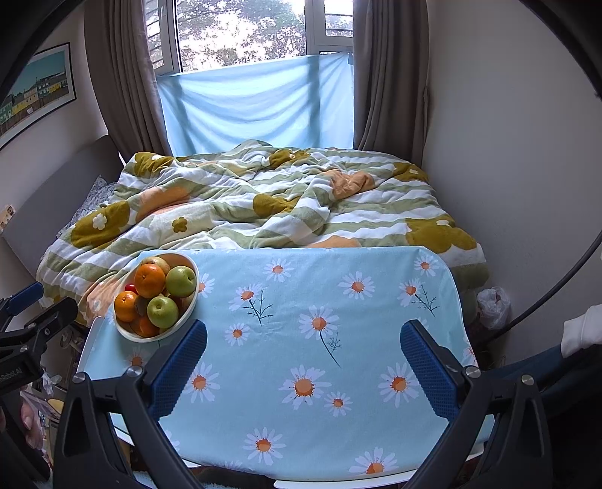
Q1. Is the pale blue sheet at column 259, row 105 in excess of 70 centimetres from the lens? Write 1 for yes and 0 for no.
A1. 1

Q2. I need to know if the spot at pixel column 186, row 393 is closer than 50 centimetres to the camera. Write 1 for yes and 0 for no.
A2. 1

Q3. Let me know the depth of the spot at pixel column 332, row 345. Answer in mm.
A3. 323

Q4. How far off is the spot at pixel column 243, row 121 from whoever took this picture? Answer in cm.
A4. 133.4

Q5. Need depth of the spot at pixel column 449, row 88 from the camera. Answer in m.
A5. 0.731

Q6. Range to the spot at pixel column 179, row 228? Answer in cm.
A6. 78.9

